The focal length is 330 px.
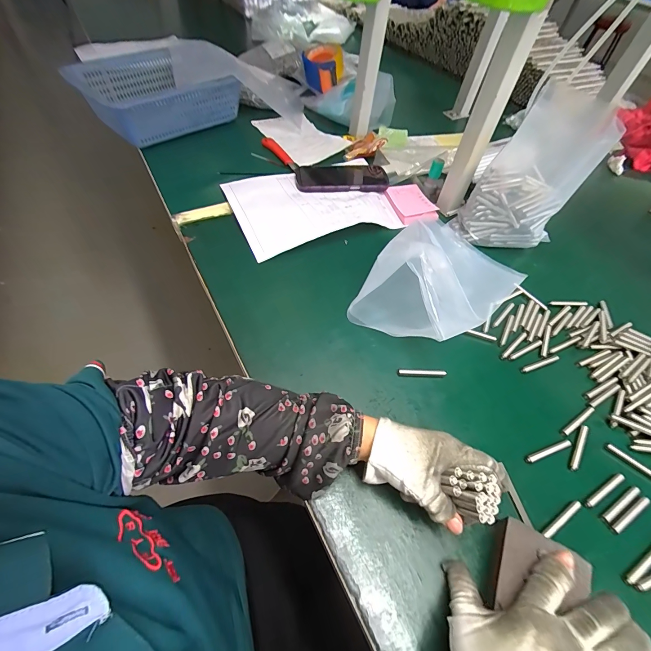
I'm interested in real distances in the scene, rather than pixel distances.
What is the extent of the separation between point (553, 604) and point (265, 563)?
36.0 cm

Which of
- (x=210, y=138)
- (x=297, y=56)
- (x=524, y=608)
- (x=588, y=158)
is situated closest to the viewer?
(x=524, y=608)

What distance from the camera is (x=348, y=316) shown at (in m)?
0.452

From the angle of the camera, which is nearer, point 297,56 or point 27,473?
point 27,473

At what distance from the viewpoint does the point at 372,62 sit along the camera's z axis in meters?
0.660

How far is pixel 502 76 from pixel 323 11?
1.576 m

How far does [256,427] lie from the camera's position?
29.8 cm

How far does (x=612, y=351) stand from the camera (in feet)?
1.489

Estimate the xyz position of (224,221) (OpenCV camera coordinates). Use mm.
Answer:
(-167, -172, 553)

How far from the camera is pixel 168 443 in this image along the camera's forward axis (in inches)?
10.67

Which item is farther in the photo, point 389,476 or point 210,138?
point 210,138

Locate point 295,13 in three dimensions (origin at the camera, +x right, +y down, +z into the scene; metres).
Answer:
(-0.133, -1.364, 1.466)

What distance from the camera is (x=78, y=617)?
0.157 metres

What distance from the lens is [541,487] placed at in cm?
34.3

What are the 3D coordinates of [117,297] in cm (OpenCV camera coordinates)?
(-128.7, -17.1, 207.4)

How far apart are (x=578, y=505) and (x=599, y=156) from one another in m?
0.407

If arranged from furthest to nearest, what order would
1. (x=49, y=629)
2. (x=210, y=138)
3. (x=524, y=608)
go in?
1. (x=210, y=138)
2. (x=524, y=608)
3. (x=49, y=629)

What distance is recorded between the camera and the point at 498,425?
0.382m

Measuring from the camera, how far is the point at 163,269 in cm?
193.4

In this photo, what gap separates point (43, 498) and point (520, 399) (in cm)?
44.9

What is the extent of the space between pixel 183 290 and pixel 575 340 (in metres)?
2.028

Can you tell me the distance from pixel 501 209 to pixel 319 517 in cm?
49.3
